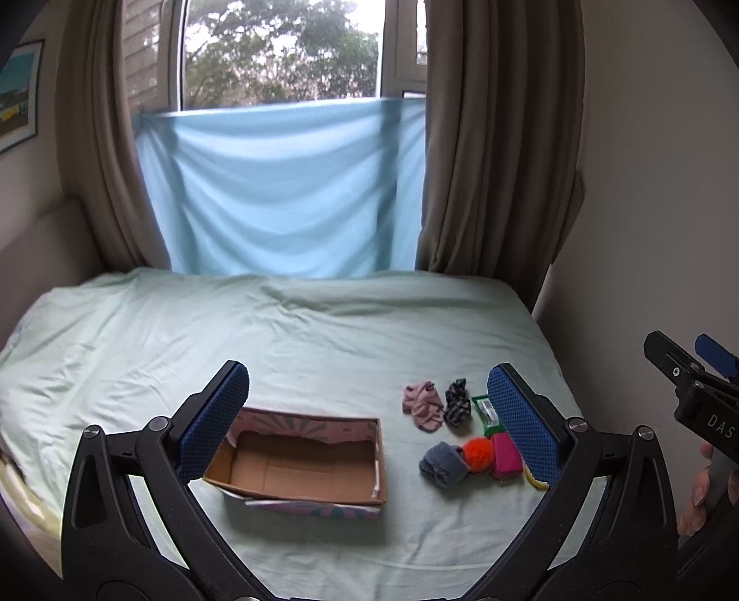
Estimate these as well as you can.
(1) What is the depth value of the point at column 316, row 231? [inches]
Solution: 43.7 in.
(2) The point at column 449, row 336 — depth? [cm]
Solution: 76.0 cm.
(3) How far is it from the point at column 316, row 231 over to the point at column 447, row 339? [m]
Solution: 0.661 m.
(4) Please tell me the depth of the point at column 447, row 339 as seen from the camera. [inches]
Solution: 29.7 in.
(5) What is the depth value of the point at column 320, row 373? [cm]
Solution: 65.7 cm.
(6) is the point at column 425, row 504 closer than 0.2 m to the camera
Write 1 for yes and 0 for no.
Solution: 0
